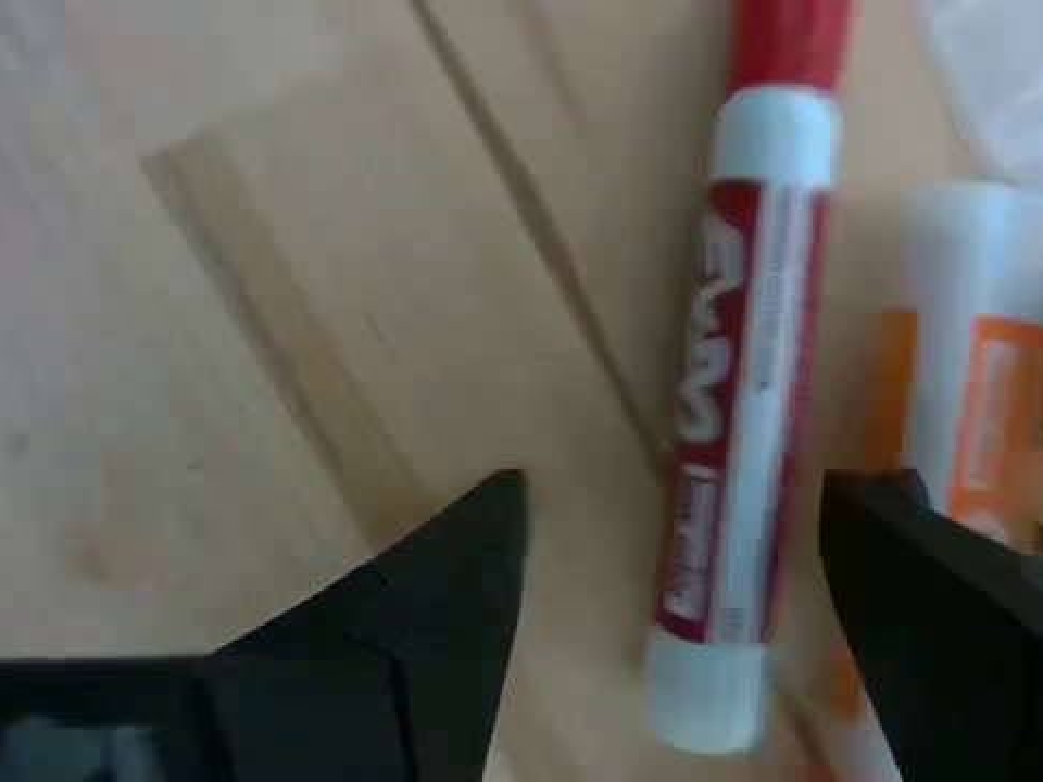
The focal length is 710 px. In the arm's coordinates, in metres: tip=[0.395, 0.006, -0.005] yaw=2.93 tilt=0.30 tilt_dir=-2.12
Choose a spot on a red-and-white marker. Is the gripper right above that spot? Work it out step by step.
Red-and-white marker: pixel (774, 172)
Going straight down, the gripper lands at: (686, 504)
Gap right in the image ≈ 0.009 m
Gap up in the image ≈ 0.047 m
Image right, in the arm's axes = (cos(yaw), sin(yaw)) = (cos(2.93), sin(2.93)) = (-0.978, 0.210)
Image up, in the arm's axes = (-sin(yaw), cos(yaw)) = (-0.210, -0.978)
Move = gap right × image right + gap up × image up = 0.009 × (-0.978, 0.210) + 0.047 × (-0.210, -0.978) = (-0.019, -0.044) m
Goal = tip + move = (0.395, 0.006) + (-0.019, -0.044) = (0.376, -0.038) m
Length of the move = √((-0.019)² + (-0.044)²) = 0.048 m
Lined up (within 0.02 m)? 0.048 ≥ 0.02, so no
